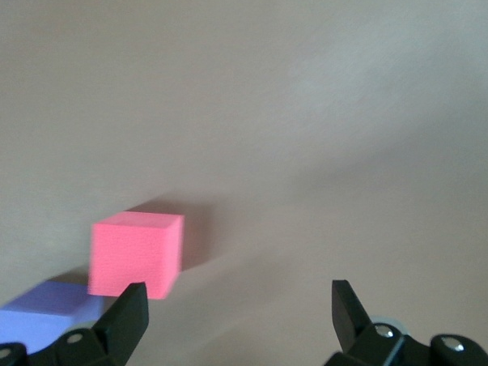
Question: If the pink block at 135,244 tows the purple block at 35,319 behind it, which way is the pair heading in the image, left or right?
Answer: Right

Question: Which way in the image should the pink block at 135,244 be dragged so it ends up nearer the purple block at 35,319, right or left?
Answer: Left

